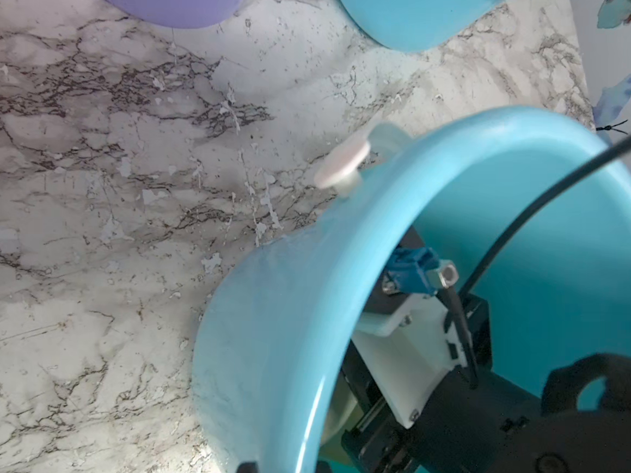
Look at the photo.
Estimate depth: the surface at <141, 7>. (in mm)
around 242 millimetres
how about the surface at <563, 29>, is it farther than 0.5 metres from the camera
yes
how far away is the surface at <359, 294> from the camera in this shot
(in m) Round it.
around 0.08 metres
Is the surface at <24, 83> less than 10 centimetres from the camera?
no
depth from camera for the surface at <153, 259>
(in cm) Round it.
around 23 centimetres
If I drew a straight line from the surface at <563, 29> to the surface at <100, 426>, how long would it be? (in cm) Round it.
around 73 centimetres
